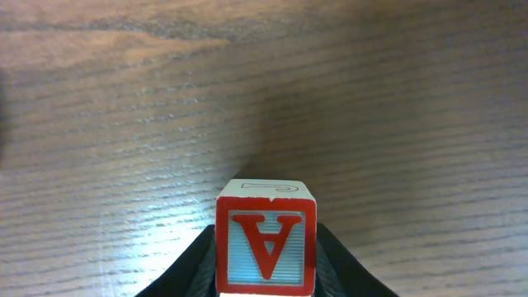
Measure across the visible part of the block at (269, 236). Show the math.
True span ≈ 2.9 cm
Opposite edges: (215, 235), (315, 238)
Span in the image = √((315 − 215)² + (238 − 235)²) = 100 px
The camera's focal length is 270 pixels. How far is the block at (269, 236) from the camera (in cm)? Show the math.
Distance = focal length × true span / span in the image = 270 × 2.9 / 100 = 7.8 cm
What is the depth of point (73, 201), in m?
0.11
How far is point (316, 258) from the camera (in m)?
0.08
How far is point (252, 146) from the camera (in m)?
0.11
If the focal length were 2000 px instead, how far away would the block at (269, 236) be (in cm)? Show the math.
Distance = focal length × true span / span in the image = 2000 × 2.9 / 100 = 58.0 cm
